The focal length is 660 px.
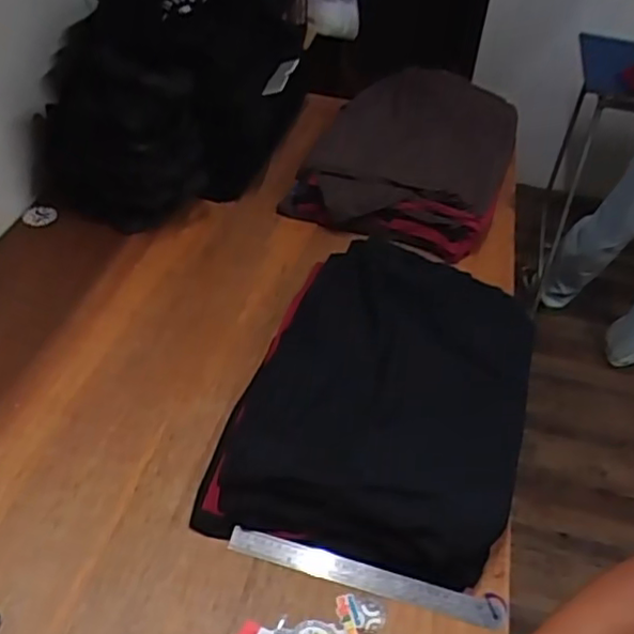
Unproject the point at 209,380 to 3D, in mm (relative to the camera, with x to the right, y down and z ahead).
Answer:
(-157, 92, 968)

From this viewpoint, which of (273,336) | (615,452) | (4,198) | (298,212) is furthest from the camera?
(615,452)

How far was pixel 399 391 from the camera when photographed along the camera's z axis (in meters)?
0.934

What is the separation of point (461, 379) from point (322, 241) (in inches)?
16.44

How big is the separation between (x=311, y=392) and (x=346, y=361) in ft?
0.249

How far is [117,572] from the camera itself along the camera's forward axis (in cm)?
76.0

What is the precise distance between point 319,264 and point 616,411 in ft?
4.538

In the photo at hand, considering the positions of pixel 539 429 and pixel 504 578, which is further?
pixel 539 429

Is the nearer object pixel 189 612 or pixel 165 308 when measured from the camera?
pixel 189 612

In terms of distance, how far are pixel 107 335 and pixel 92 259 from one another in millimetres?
209

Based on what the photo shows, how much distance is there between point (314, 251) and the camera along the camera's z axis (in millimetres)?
1216

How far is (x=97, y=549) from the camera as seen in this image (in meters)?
0.774

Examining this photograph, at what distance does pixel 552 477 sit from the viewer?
1.833m

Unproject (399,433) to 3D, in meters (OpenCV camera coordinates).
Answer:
(0.110, 0.156, 0.877)

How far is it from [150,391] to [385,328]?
0.354m

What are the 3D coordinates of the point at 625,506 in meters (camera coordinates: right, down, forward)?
(0.848, 0.519, 1.775)

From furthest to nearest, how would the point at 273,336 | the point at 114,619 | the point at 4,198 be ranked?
1. the point at 4,198
2. the point at 273,336
3. the point at 114,619

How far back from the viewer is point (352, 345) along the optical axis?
0.970m

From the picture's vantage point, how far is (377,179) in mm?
1229

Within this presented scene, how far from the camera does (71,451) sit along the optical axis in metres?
0.862

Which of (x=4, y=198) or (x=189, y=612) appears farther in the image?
(x=4, y=198)

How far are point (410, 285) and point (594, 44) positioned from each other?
202.6cm

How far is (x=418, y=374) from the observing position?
95.6 centimetres
